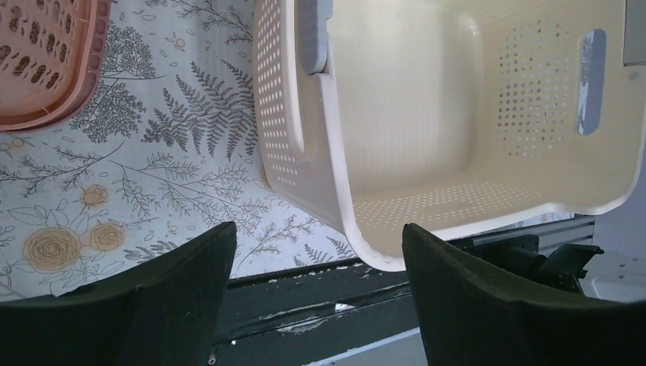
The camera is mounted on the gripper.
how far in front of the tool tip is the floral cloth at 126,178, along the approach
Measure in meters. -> 0.118
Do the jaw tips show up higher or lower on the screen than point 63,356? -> Higher.
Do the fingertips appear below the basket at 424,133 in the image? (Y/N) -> Y.
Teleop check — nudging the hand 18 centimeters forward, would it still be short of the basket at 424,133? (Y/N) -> Y.
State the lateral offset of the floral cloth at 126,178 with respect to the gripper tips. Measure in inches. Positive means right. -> -7.2
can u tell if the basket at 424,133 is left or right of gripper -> right
